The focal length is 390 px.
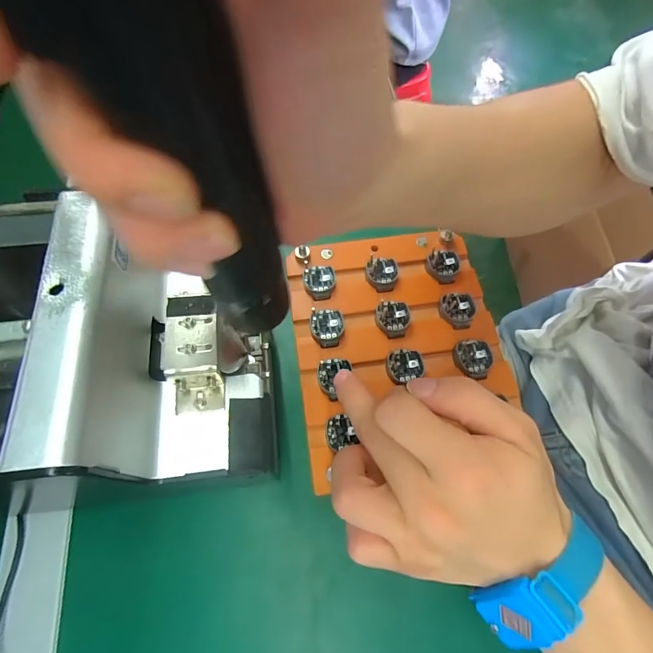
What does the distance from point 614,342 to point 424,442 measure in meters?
0.26

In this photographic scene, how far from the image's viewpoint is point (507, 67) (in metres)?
1.71

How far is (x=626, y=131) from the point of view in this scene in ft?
0.74

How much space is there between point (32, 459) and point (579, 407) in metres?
0.39

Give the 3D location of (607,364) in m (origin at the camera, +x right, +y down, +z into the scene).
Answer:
(0.236, 0.032, 0.329)

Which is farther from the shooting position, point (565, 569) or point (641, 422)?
point (641, 422)

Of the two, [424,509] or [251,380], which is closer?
[424,509]

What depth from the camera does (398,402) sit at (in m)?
0.20

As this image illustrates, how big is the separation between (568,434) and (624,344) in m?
0.09

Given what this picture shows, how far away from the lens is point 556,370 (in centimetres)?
38.4

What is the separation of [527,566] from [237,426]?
15.7cm

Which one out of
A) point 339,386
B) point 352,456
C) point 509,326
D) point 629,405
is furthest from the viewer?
point 509,326

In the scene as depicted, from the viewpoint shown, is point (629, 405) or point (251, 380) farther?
point (629, 405)

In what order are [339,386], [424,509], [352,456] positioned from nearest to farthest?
[424,509], [352,456], [339,386]

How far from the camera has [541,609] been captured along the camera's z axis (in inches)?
7.11

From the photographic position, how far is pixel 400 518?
18.8cm

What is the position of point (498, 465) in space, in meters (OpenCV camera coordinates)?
(0.079, 0.064, 0.180)

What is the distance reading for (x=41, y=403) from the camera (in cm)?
13.7

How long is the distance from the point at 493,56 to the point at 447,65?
335mm

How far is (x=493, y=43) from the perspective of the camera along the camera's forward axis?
1.72 metres

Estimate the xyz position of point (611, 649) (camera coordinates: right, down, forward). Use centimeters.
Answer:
(13.4, 15.1, 18.4)

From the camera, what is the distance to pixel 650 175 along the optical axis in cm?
23.4

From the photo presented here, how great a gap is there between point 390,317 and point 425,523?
0.497ft
